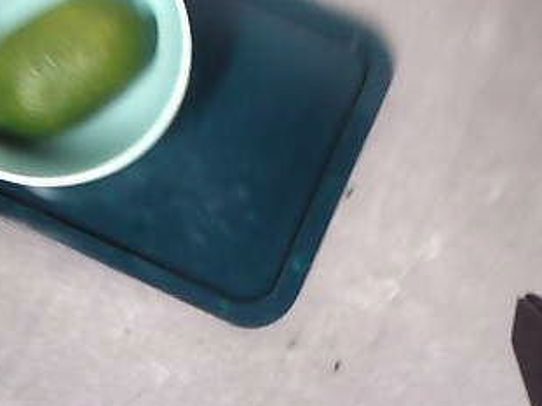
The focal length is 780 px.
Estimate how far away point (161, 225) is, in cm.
38.0
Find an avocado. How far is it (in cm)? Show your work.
Location: (65, 63)
Edges: (31, 17), (94, 111)
Size in the image = √((94 − 31)² + (111 − 17)²) = 113 px
Real size ≈ 4.8 cm
Distance = focal length × real size / size in the image = 780 × 4.8 / 113 = 33.1 cm
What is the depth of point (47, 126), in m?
0.34
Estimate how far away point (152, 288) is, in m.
0.38
